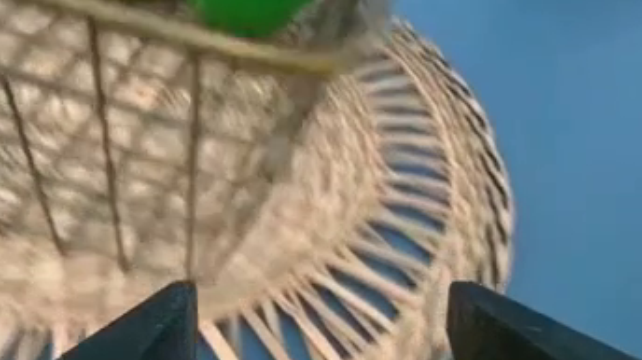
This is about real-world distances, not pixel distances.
The spot at pixel (x=355, y=138) and the spot at pixel (x=478, y=172) sit about 6.4 centimeters from each other.
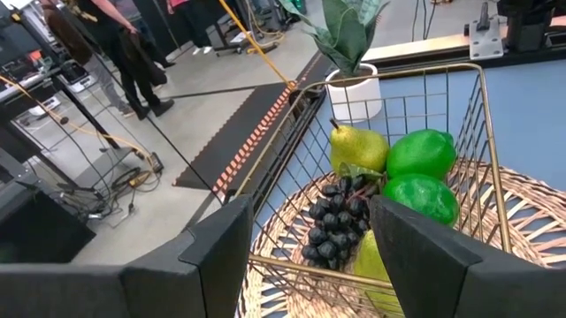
The spot at pixel (x=357, y=17) and the spot at pixel (x=460, y=251) sit about 41.8 centimeters from each other.
